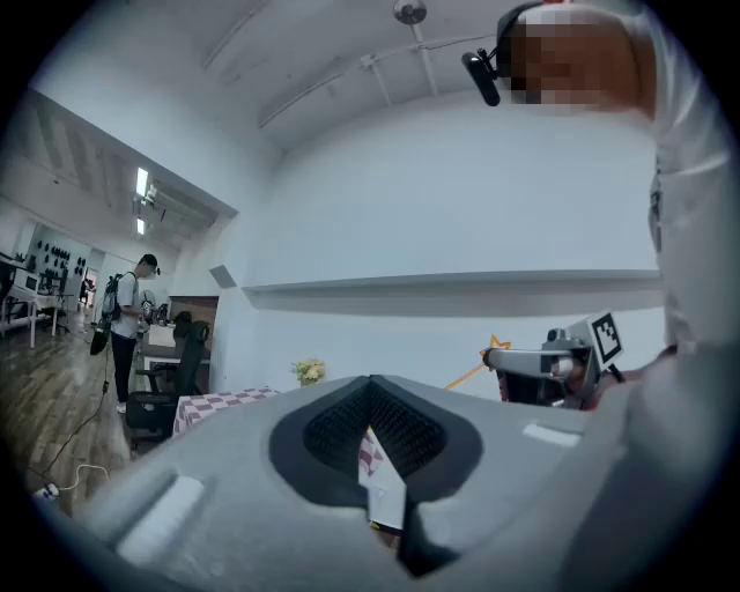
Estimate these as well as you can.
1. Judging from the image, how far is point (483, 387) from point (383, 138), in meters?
1.619 m
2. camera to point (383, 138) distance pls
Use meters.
1.005 m
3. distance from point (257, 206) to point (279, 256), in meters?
0.804 m
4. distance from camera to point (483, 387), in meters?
0.611 m
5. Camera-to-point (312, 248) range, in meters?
0.971 m
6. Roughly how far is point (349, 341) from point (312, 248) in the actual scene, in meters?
0.575 m
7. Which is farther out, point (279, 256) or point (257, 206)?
Point (257, 206)
